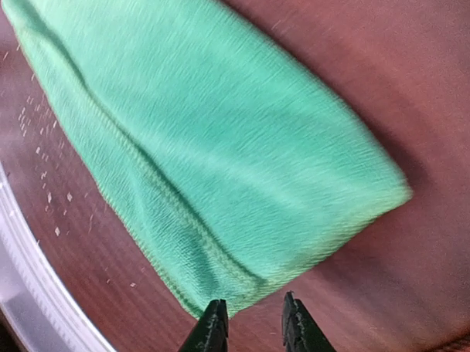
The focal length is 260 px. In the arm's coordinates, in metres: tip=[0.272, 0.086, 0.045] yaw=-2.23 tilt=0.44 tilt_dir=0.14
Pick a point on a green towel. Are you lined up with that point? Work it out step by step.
Green towel: at (237, 170)
Going straight down, the gripper lands at: (275, 275)
Offset right in the image ≈ -0.017 m
Offset up in the image ≈ 0.051 m
Image right, in the arm's axes = (cos(yaw), sin(yaw)) = (cos(-2.23), sin(-2.23)) = (-0.612, -0.790)
Image up, in the arm's axes = (-sin(yaw), cos(yaw)) = (0.790, -0.612)
Move = offset right × image right + offset up × image up = -0.017 × (-0.612, -0.790) + 0.051 × (0.790, -0.612) = (0.051, -0.018) m
New position = tip + move = (0.272, 0.086) + (0.051, -0.018) = (0.323, 0.068) m
Distance to move = √(0.051² + (-0.018)²) = 0.054 m
Lined up (within 0.02 m)? 0.054 ≥ 0.02, so no
